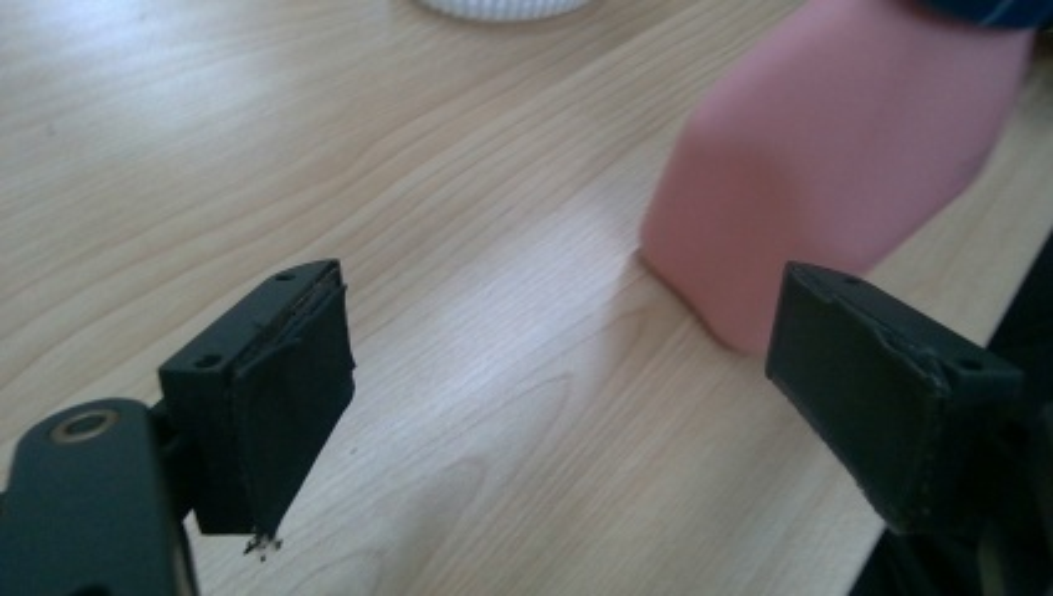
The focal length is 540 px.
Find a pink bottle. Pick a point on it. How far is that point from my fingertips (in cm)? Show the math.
Where the fingertips would meet: pixel (574, 307), depth ≈ 11.2 cm
Pink bottle: pixel (838, 137), depth ≈ 12.8 cm
Ahead = object depth - fingertip depth = 12.8 - 11.2 = 1.6 cm
Right of the fingertips ≈ 6.5 cm
Down from the fingertips ≈ -4.0 cm
Total distance = sqrt(ahead^2 + right^2 + down^2) = sqrt(1.6^2 + 6.5^2 + (-4.0)^2) = 7.8 cm
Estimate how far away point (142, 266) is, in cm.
18.2
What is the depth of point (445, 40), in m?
0.27
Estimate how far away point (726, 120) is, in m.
0.14
